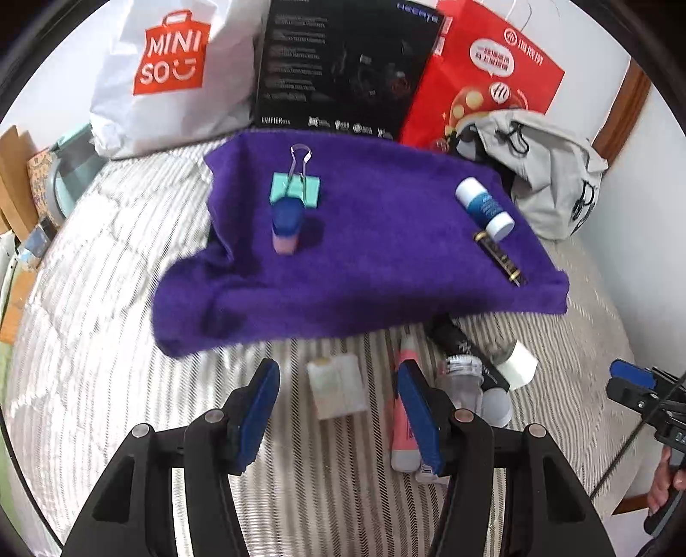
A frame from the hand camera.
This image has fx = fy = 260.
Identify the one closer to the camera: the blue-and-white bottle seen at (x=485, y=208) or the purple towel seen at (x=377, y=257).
purple towel

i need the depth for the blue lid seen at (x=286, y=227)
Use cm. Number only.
16

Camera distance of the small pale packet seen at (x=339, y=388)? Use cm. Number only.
13

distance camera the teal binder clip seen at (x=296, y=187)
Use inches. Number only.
8

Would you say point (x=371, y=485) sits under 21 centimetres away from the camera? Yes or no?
yes

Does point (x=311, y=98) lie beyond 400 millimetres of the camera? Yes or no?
no

